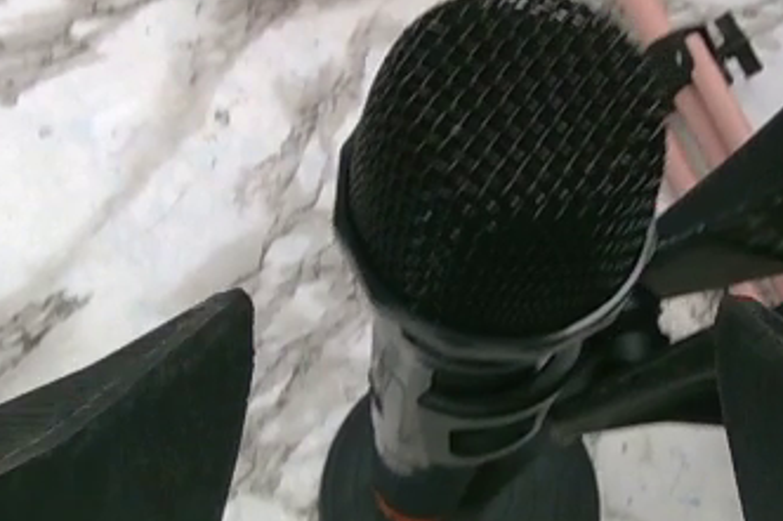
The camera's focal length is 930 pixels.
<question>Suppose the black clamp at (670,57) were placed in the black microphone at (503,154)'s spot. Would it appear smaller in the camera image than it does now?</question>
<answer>No.</answer>
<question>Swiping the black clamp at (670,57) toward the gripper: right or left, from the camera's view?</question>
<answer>Left.</answer>
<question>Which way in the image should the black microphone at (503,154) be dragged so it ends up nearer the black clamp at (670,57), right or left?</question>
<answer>Right.</answer>
